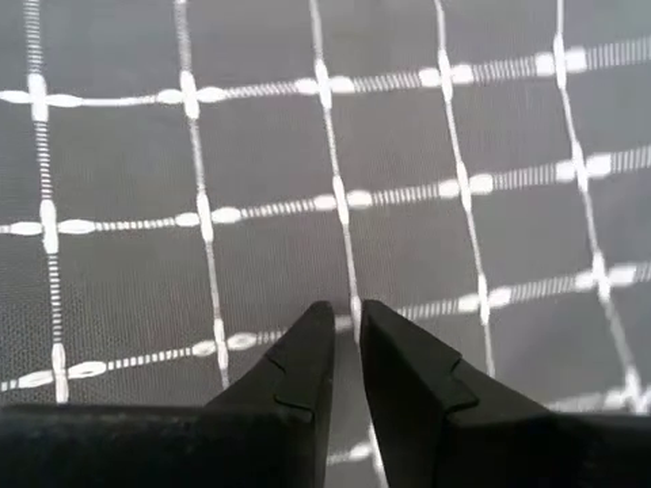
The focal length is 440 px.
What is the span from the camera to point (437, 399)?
0.201 feet

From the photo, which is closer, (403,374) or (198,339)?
(403,374)

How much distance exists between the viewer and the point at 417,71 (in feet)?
0.42

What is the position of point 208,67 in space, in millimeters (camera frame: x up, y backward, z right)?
(47, -116, -32)

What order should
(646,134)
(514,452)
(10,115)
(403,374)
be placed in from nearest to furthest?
(514,452) → (403,374) → (10,115) → (646,134)

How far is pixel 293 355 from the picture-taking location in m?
0.07

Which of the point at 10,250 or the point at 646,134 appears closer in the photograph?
the point at 10,250

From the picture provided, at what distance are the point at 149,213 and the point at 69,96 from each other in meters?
0.04

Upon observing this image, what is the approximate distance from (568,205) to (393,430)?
9.3cm

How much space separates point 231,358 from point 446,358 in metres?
0.06

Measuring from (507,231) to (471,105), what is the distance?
0.125ft

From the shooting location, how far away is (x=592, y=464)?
36 millimetres

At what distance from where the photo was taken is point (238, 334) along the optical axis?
10.9 centimetres

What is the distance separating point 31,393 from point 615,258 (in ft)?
0.53

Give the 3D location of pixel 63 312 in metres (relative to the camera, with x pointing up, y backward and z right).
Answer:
(-0.016, -0.098, -0.062)

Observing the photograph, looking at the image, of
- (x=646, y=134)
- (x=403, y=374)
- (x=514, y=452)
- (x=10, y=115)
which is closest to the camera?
(x=514, y=452)

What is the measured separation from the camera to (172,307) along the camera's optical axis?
0.11 meters

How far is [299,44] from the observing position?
123 mm

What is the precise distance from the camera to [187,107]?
0.372 feet

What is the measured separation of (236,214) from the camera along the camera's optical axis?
0.11 m

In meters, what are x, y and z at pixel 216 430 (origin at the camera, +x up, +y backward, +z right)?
(-0.015, -0.034, -0.009)
